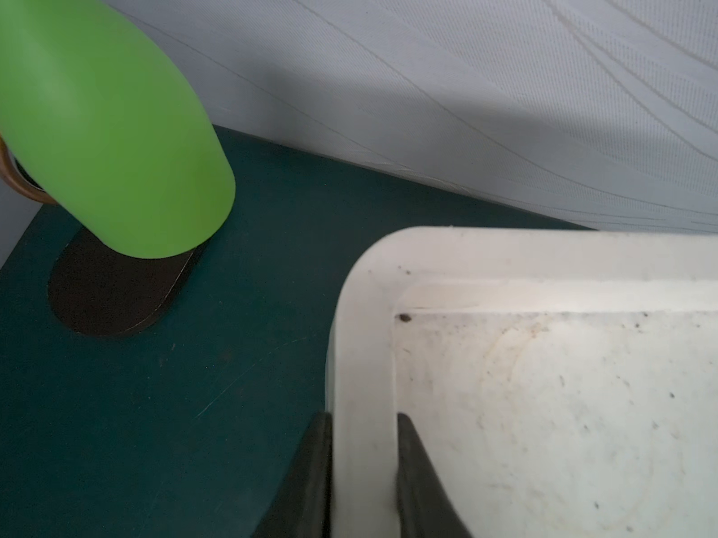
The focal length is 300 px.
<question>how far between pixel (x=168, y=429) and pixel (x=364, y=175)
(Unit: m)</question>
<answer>0.350 m</answer>
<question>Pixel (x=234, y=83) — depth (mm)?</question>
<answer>364 mm</answer>
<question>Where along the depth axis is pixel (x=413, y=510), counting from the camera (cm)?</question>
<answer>6.2 cm</answer>
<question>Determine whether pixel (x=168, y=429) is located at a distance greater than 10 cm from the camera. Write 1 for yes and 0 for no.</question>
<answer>1</answer>
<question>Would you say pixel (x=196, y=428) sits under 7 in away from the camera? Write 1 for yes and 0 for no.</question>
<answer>0</answer>
